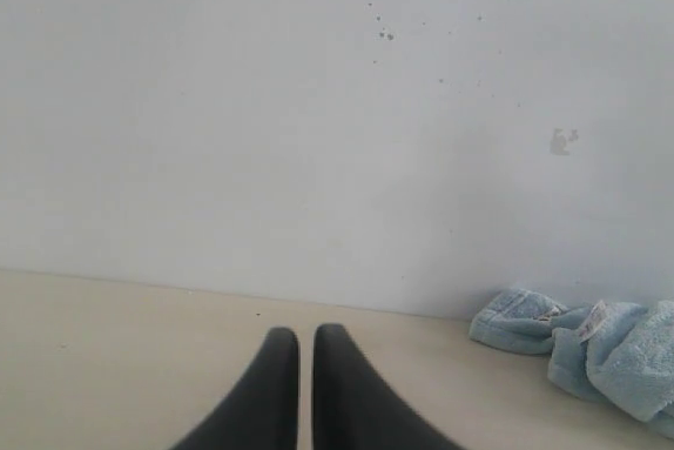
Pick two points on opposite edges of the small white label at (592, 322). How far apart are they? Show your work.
Physical size ≈ 4.3 cm
Endpoints: (580, 341), (605, 305)
Size in the image = √((605 - 580)² + (341 - 305)²) = 44 px
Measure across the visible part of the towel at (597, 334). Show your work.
Physical size ≈ 10.1 cm
Endpoints: (571, 394), (613, 302)
Size in the image = √((613 - 571)² + (394 - 302)²) = 101 px
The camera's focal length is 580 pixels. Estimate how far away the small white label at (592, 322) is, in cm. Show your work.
Distance from the camera = focal length · physical size / size in the image = 580 · 4.3 / 44 = 56.7 cm
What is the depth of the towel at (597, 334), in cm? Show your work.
Distance from the camera = focal length · physical size / size in the image = 580 · 10.1 / 101 = 58.0 cm
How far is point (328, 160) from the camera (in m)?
0.673
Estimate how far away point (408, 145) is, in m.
0.668
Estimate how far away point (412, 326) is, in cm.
70.8
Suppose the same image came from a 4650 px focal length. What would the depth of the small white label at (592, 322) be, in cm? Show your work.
Distance from the camera = focal length · physical size / size in the image = 4650 · 4.3 / 44 = 454.4 cm
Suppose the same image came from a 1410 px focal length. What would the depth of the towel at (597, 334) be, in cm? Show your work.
Distance from the camera = focal length · physical size / size in the image = 1410 · 10.1 / 101 = 141.0 cm
